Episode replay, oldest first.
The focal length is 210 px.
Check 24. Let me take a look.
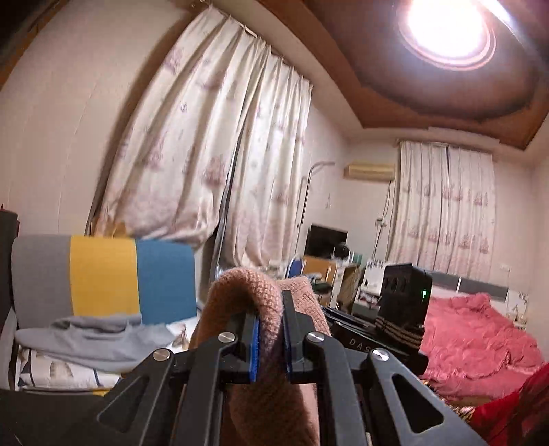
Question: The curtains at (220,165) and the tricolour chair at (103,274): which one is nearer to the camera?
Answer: The tricolour chair.

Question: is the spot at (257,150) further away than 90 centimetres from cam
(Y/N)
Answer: Y.

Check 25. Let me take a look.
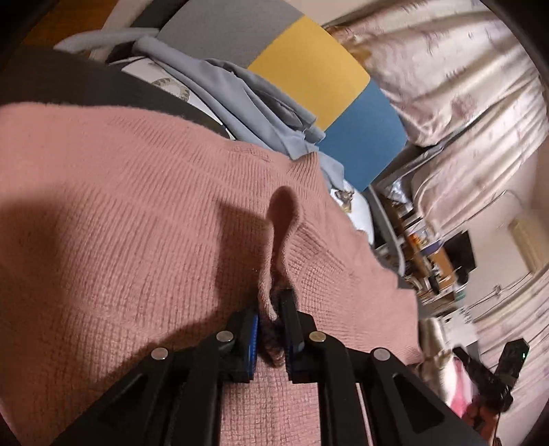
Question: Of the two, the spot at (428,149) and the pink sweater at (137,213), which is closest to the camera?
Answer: The pink sweater at (137,213).

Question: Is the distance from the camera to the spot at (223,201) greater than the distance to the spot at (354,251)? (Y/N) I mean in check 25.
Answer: N.

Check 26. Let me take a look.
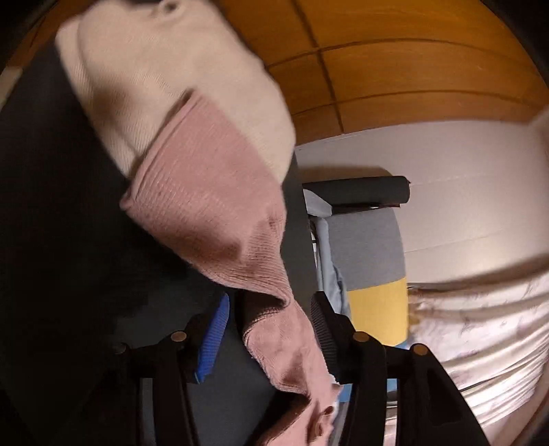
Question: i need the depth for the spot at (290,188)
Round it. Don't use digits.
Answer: Forty-one centimetres.

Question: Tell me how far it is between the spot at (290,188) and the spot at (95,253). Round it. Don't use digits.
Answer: Thirty-seven centimetres.

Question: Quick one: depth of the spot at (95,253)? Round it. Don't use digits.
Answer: Eight centimetres.

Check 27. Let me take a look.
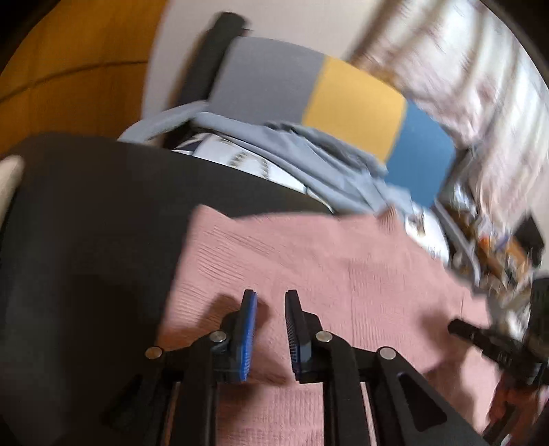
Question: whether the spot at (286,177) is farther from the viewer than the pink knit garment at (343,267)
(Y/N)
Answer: Y.

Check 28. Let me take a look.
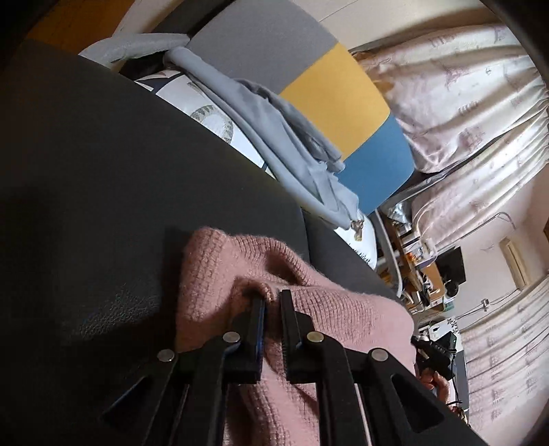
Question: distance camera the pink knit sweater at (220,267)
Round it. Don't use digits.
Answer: Eleven centimetres.

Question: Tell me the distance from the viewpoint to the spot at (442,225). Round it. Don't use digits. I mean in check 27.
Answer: Seventy-four centimetres.

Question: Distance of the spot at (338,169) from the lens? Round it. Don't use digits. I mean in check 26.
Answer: One hundred twenty-four centimetres.

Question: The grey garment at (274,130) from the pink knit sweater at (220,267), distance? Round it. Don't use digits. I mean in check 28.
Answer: Fifty centimetres.

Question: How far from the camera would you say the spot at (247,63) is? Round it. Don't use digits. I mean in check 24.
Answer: One hundred twenty-three centimetres.

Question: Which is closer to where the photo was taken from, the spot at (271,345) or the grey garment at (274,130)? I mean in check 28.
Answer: The spot at (271,345).

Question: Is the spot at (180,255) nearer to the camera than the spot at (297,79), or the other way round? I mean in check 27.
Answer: The spot at (180,255).

